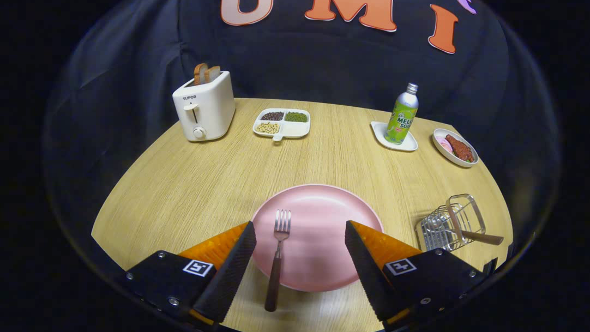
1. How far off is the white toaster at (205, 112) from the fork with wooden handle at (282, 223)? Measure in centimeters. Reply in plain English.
Around 32.8 cm.
